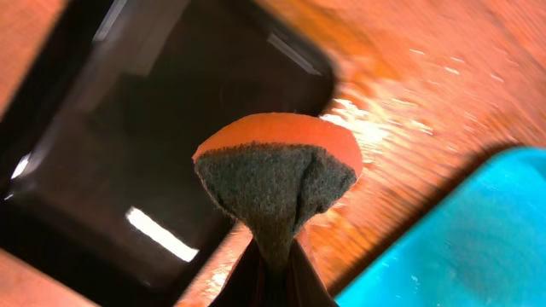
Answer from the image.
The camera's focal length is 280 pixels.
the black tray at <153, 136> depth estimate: 24 centimetres
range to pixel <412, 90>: 24 centimetres
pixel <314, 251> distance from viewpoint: 27 centimetres
